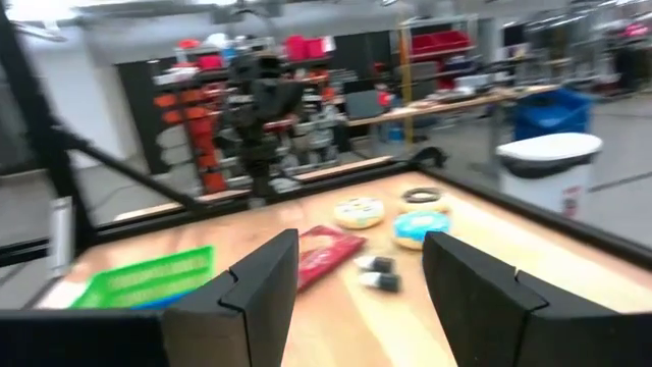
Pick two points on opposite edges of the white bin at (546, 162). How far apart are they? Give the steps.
Actual size: about 45.2 cm
Opposite edges: (496, 152), (590, 179)
Size in pixels = sqrt((590 - 496)^2 + (179 - 152)^2) = 98 px
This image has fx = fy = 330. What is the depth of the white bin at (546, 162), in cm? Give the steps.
Depth = focal length * actual size / size in pixels = 330 * 45.2 / 98 = 152.2 cm
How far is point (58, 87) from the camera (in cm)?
475.9
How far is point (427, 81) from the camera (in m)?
3.448
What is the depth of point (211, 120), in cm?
252.0
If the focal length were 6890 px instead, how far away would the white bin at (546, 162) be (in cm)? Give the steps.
Depth = focal length * actual size / size in pixels = 6890 * 45.2 / 98 = 3177.8 cm
